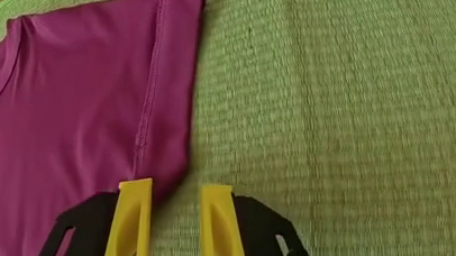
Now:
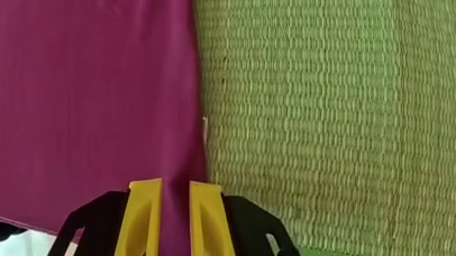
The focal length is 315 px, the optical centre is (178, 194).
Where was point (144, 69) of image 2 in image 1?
out of view
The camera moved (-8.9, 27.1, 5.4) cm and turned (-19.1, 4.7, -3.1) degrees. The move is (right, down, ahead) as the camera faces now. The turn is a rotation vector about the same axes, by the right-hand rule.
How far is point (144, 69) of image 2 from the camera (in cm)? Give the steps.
Match in image 1: out of view, so can't triangulate
Depth: about 23.6 cm
